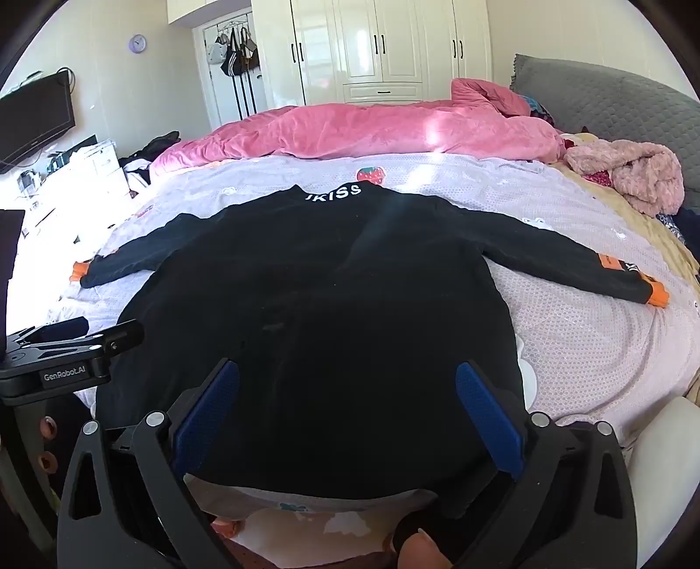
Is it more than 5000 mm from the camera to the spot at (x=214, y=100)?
No.
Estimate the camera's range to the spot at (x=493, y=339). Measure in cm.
It's 18.9 cm away.
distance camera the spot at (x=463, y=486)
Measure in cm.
The camera is 12.1 cm from the spot at (x=463, y=486).
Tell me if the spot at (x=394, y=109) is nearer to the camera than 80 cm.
Yes.
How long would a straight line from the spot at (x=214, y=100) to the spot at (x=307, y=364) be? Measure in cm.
They're about 378.0 cm apart.
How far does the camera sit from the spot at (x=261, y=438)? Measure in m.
Somewhere near 0.157 m.
